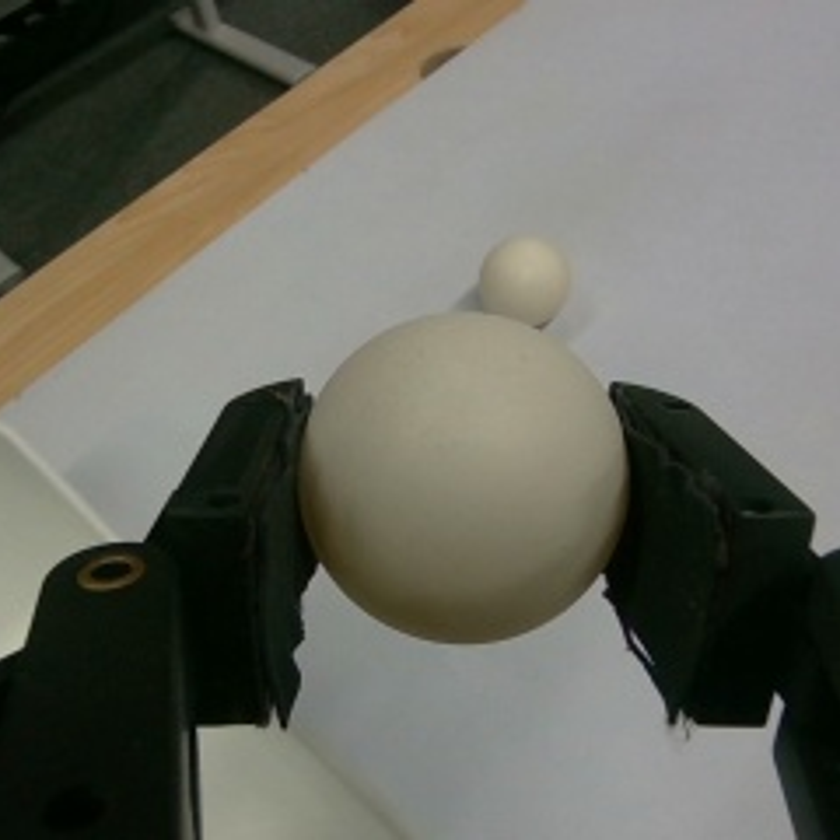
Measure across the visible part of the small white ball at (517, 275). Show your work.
Actual size ~ 3.8 cm
Edge pixels: (485, 265), (568, 292)
Size in pixels = sqrt((568 - 485)**2 + (292 - 265)**2) = 87 px
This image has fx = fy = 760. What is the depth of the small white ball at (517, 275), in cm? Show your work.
Depth = focal length * actual size / size in pixels = 760 * 3.8 / 87 = 33.2 cm
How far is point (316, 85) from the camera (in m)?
0.527
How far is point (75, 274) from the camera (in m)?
0.450
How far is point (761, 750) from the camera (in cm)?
23.7
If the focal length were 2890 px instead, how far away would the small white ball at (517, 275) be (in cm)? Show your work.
Depth = focal length * actual size / size in pixels = 2890 * 3.8 / 87 = 126.2 cm
